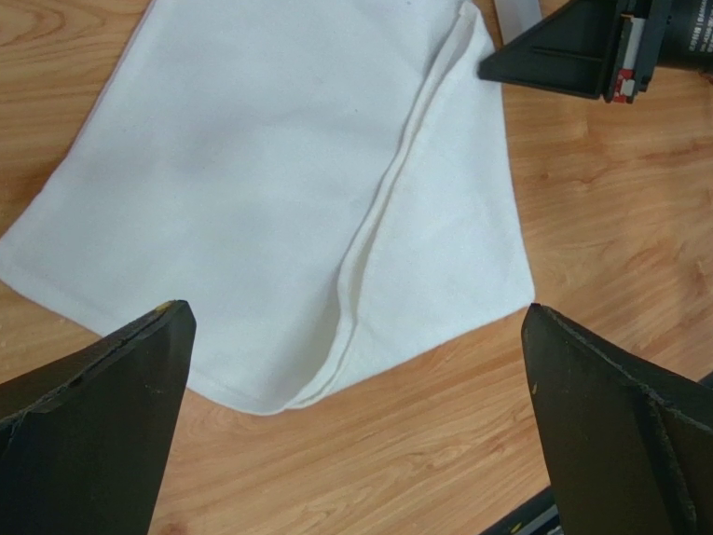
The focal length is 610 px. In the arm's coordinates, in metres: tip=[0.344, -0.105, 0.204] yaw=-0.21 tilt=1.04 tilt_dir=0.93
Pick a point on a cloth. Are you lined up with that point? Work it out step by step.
Cloth: pixel (279, 187)
Spot straight below the gripper: (139, 284)
Error right in the image ≈ 0.078 m
Error up in the image ≈ 0.055 m
Image right, in the arm's axes = (cos(yaw), sin(yaw)) = (cos(-0.21), sin(-0.21)) = (0.978, -0.208)
Image up, in the arm's axes = (-sin(yaw), cos(yaw)) = (0.208, 0.978)
Move = error right × image right + error up × image up = 0.078 × (0.978, -0.208) + 0.055 × (0.208, 0.978) = (0.088, 0.038) m
Goal = tip + move = (0.344, -0.105) + (0.088, 0.038) = (0.432, -0.067) m
Distance to move = √(0.088² + 0.038²) = 0.096 m
Lined up (within 0.02 m)? 0.096 ≥ 0.02, so no
